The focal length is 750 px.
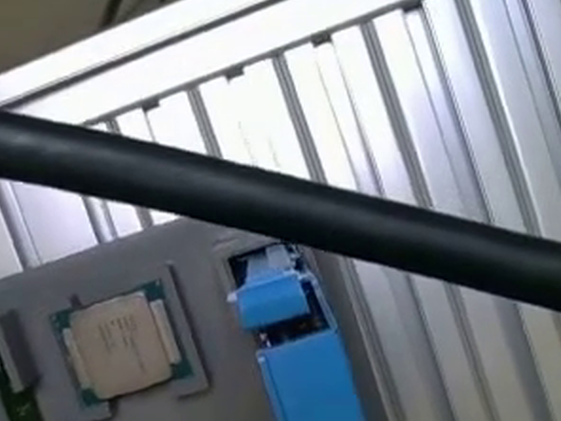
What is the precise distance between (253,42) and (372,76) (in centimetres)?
5.4

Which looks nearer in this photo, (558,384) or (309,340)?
(309,340)

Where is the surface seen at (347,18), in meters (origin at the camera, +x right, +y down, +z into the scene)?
(0.028, -0.082, 0.338)

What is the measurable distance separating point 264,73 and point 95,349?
0.144 metres

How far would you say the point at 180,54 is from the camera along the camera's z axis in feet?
1.109

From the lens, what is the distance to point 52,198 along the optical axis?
339 mm

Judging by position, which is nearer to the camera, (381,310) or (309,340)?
(309,340)

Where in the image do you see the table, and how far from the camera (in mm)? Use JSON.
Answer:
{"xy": [554, 105], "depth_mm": 340}

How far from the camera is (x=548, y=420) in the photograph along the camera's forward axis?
0.345m

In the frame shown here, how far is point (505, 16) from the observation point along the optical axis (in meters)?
0.338

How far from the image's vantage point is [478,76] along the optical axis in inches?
13.34

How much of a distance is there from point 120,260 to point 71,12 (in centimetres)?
94.5

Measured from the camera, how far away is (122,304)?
0.319m

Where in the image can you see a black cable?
(137, 169)

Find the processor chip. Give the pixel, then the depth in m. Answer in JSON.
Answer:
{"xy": [118, 346], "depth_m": 0.320}

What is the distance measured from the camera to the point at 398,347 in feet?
1.125

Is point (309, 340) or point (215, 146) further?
point (215, 146)

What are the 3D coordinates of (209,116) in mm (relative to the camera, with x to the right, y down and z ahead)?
(-33, -42, 339)

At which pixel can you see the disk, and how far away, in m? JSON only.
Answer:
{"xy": [309, 385], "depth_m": 0.180}

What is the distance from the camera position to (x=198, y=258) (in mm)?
331
